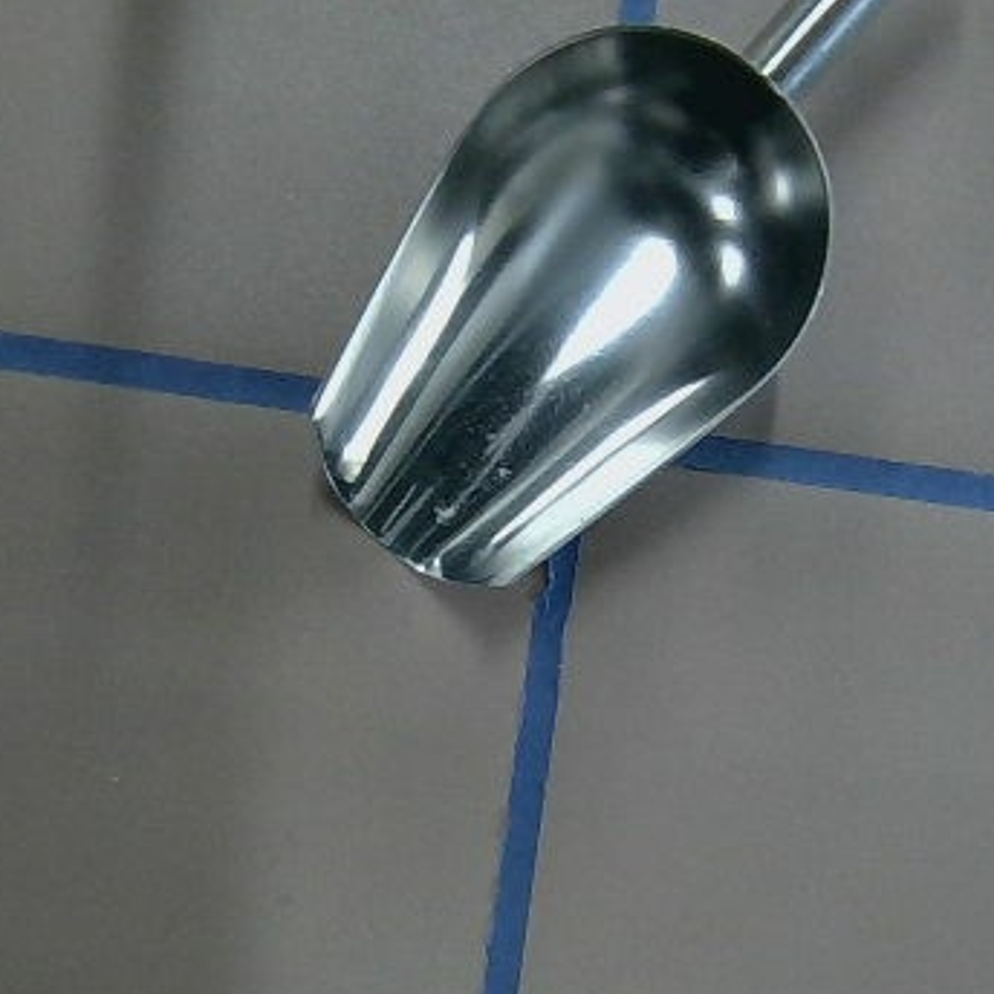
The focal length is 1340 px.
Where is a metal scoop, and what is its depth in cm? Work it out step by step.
Location: (611, 258)
Edges: (430, 573), (736, 56)
Size in pixels = √((736 - 430)² + (573 - 56)²) = 601 px
Actual size ≈ 14.9 cm
Depth = focal length × actual size / size in pixels = 1340 × 14.9 / 601 = 33.2 cm
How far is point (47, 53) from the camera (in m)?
0.361
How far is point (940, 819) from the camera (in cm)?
38.1
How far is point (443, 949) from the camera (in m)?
0.374
